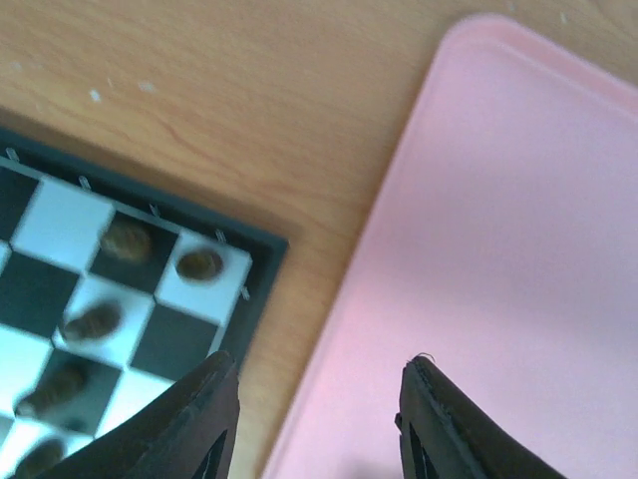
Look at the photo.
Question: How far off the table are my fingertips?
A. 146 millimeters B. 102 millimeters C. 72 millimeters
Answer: B.

